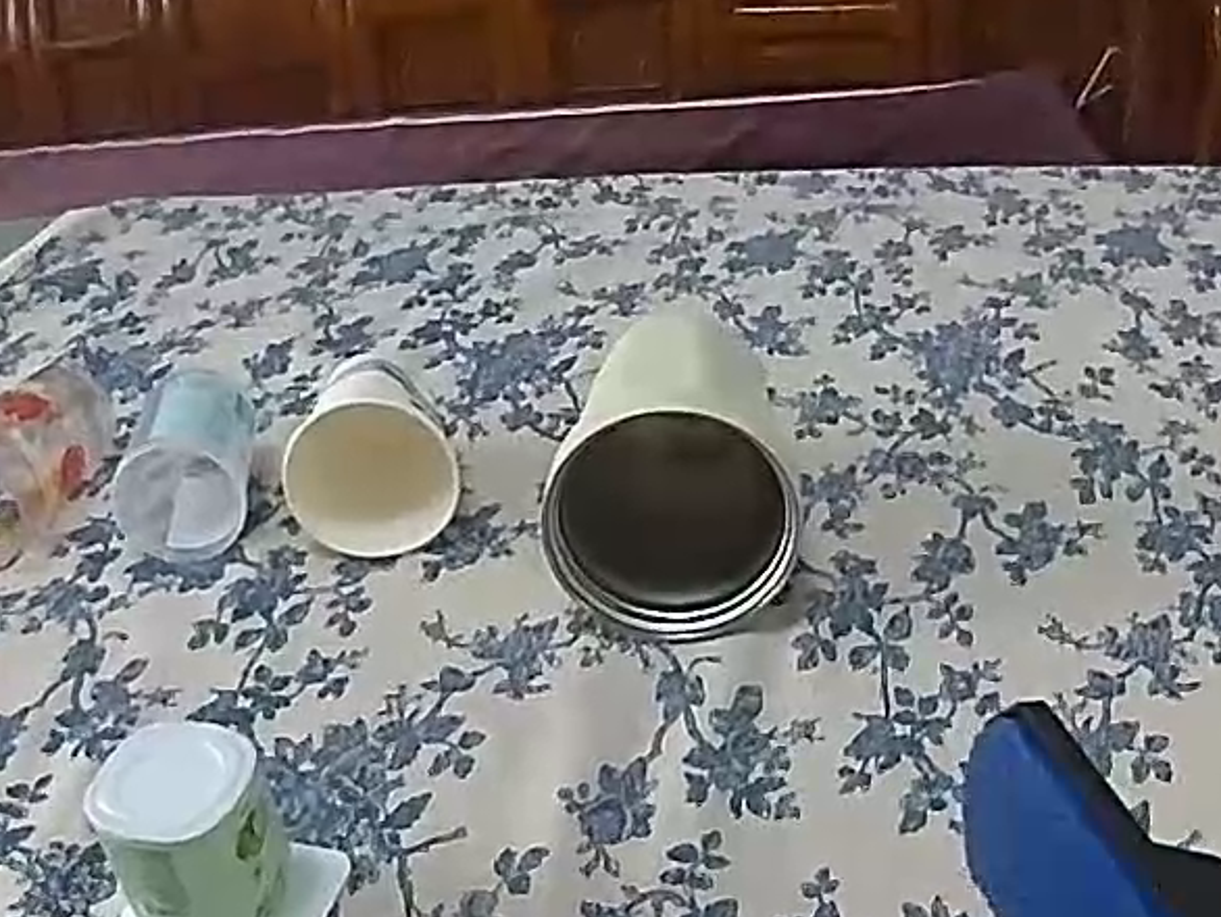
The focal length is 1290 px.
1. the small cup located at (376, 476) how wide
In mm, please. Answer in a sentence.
A gripper closing on the small cup located at (376, 476) needs an opening of about 72 millimetres.
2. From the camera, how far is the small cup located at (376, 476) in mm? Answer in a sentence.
The distance from the camera to the small cup located at (376, 476) is 524 millimetres.
